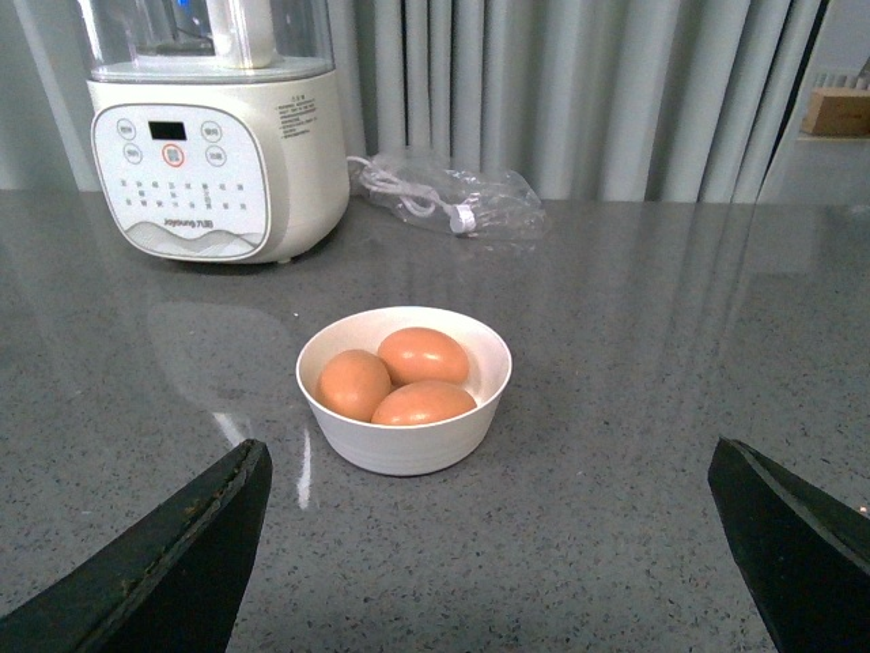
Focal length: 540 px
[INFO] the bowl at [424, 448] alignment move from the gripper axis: left 1.4 cm and down 11.2 cm
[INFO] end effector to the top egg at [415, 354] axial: 19.7 cm
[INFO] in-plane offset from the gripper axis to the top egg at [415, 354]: left 2.1 cm and down 10.2 cm
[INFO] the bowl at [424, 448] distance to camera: 26.6 cm
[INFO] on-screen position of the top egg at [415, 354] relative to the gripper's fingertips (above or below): above
